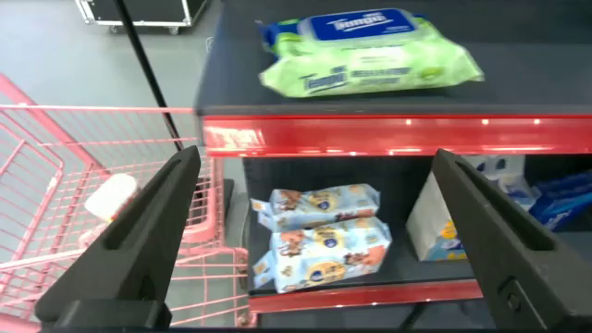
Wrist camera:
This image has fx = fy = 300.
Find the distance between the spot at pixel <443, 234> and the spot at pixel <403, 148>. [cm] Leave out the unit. 35.0
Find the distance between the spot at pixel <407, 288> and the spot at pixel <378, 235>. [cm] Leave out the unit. 15.4
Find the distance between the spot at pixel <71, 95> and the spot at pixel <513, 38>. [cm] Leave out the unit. 222.9
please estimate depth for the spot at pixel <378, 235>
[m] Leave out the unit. 0.569
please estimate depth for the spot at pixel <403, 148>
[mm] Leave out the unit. 297
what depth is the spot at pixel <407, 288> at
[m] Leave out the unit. 0.625
